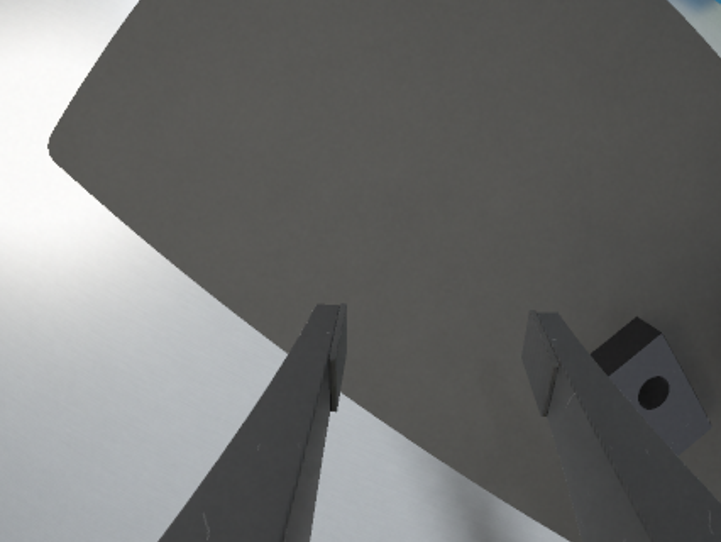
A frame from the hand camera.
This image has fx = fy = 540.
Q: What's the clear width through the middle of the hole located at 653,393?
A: 1.8 cm.
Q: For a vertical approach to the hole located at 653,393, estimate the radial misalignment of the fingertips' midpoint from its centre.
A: 14.5 cm.
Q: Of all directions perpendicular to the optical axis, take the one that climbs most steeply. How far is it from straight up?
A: 78°.
